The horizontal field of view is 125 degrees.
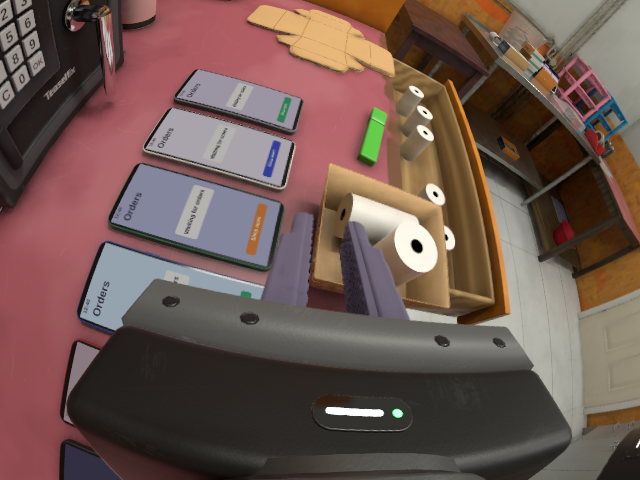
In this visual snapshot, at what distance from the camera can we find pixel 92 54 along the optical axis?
0.729 feet

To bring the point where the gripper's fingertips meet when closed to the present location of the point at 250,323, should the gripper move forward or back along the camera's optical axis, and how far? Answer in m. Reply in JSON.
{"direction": "back", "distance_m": 0.120}

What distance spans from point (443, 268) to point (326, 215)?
0.437 ft

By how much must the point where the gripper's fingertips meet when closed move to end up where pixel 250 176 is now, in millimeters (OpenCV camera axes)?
(-74, -61, 100)

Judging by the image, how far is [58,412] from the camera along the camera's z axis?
0.456 ft

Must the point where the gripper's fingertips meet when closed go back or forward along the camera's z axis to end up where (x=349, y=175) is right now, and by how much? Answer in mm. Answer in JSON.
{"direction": "forward", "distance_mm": 94}

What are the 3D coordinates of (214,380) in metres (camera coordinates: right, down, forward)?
(-0.020, 0.026, 0.048)

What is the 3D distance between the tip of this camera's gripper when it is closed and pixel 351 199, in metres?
0.098

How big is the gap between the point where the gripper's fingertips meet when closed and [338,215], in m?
0.116

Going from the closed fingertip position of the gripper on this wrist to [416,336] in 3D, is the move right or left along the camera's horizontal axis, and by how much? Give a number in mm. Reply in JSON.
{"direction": "right", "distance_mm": 21}

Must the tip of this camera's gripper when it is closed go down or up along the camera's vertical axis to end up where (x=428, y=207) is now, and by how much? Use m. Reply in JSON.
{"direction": "up", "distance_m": 0.032}

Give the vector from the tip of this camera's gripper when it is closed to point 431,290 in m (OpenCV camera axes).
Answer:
(0.108, 0.054, 0.091)

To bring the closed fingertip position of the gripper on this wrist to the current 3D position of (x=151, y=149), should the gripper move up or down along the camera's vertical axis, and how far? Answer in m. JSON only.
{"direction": "up", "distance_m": 0.090}

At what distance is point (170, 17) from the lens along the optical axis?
37.9 cm

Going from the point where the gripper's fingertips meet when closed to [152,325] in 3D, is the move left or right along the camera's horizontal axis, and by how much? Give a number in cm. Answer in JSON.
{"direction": "left", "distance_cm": 4.2}

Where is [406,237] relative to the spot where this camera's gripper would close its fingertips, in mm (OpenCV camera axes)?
(66, 1, 45)

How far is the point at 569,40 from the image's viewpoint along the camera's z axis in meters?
1.175

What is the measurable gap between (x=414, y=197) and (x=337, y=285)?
0.445ft

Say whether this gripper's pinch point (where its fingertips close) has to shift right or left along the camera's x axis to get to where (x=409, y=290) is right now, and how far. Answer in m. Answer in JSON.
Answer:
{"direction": "right", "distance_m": 0.092}

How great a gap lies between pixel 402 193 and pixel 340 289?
4.78 inches
